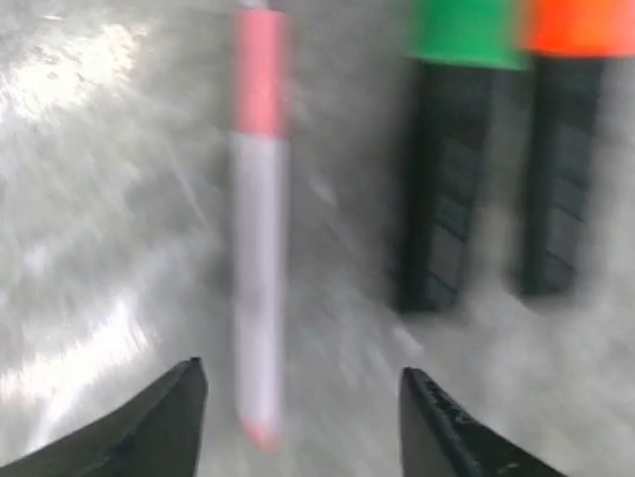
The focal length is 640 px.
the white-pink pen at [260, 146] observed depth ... 16.8 cm.
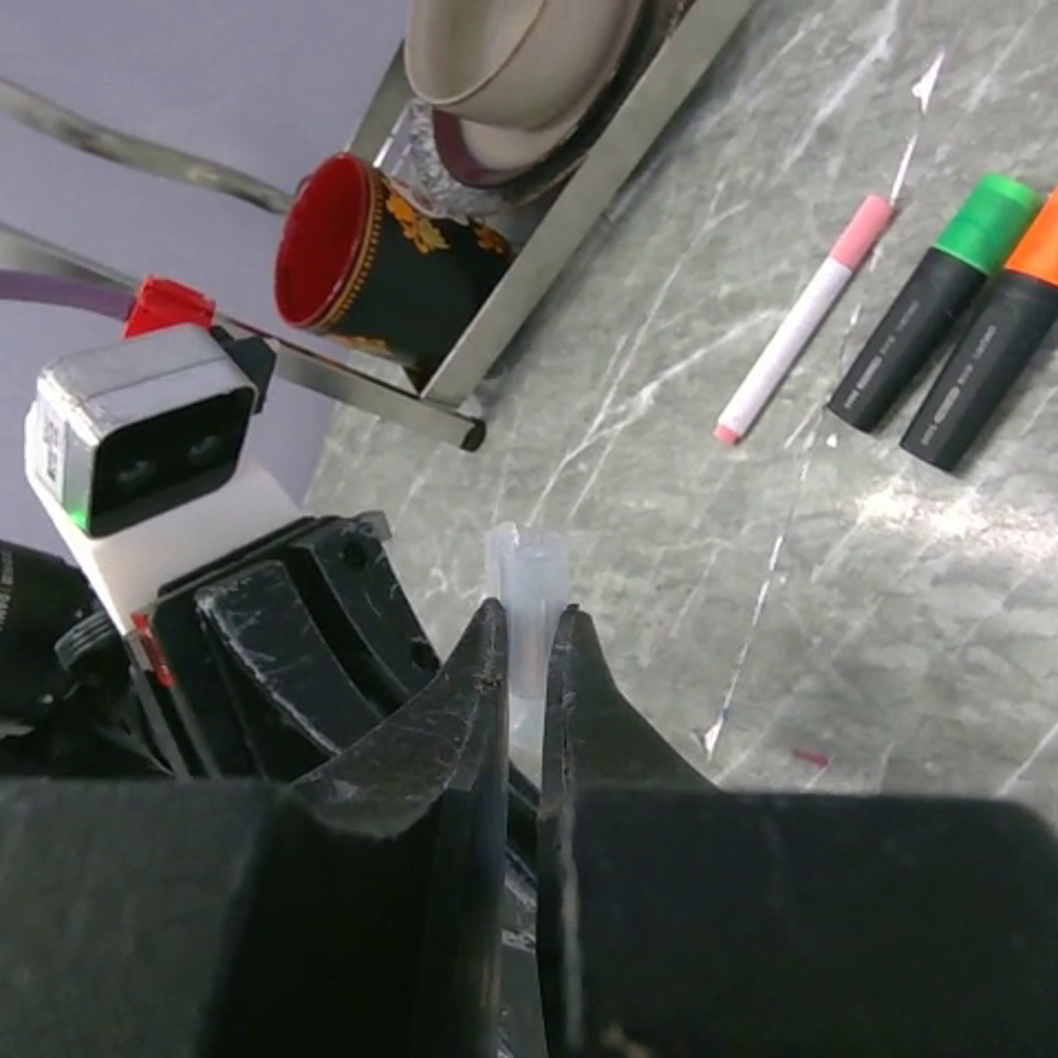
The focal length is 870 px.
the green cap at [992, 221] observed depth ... 31.7 cm.
